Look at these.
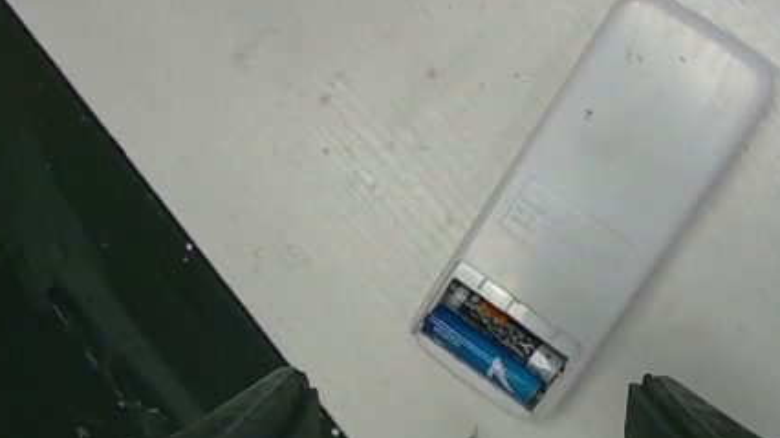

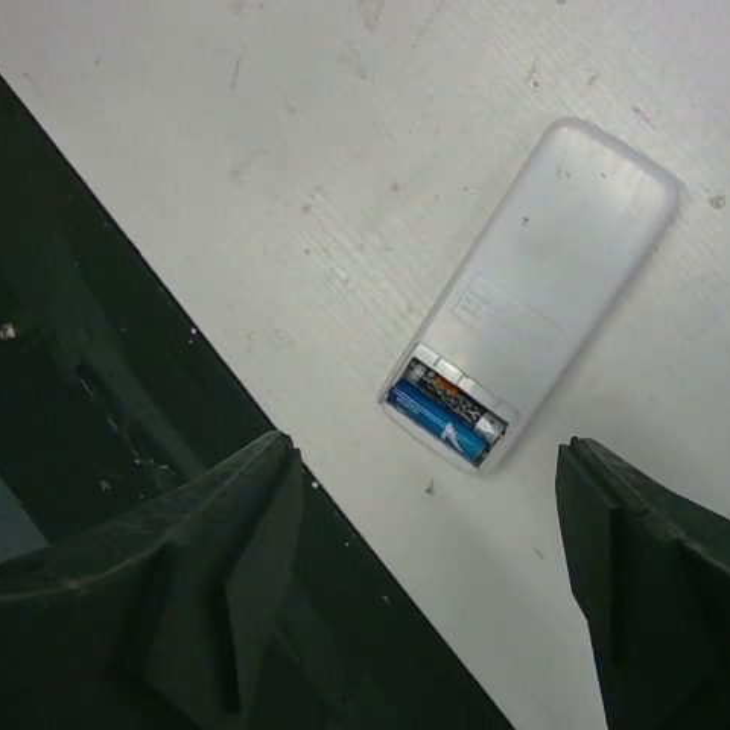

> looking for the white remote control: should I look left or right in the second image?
right
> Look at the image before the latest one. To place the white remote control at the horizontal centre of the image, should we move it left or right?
left
